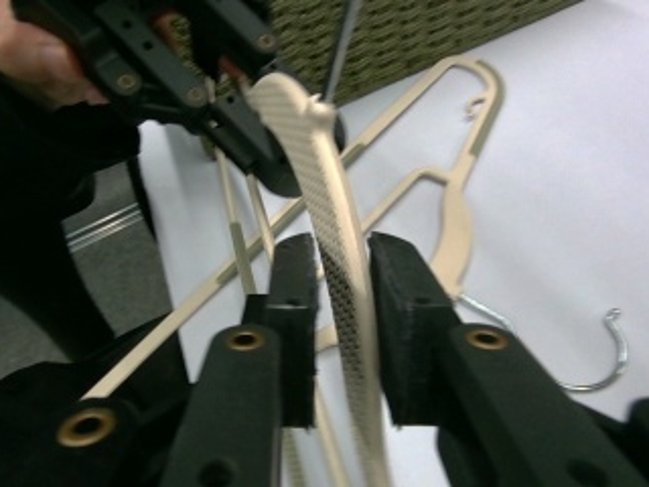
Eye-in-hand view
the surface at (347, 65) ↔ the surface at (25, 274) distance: 0.36 meters.
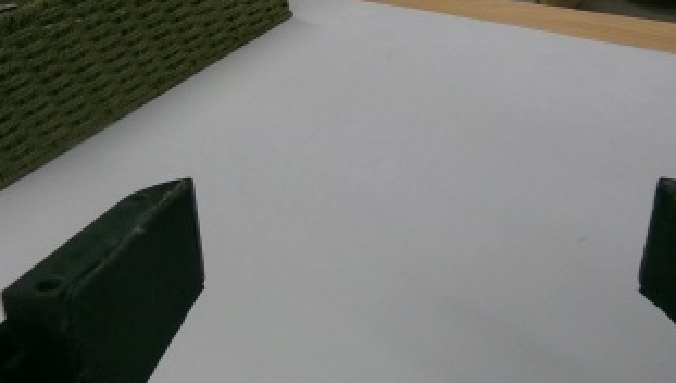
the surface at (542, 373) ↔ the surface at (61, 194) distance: 0.37 meters.
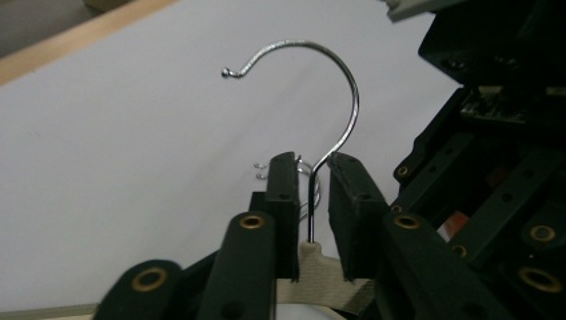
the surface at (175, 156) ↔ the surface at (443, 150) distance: 0.20 meters.
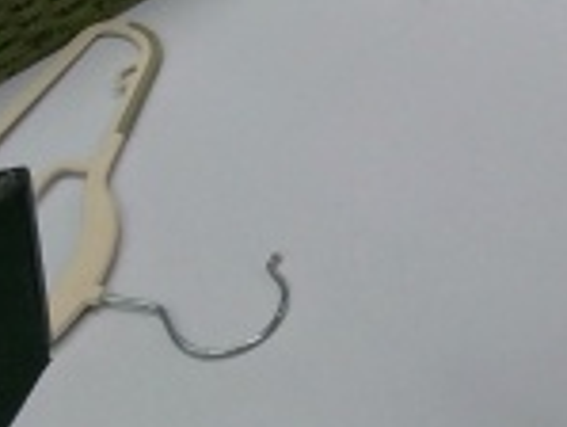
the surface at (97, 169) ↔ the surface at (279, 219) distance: 0.10 meters.
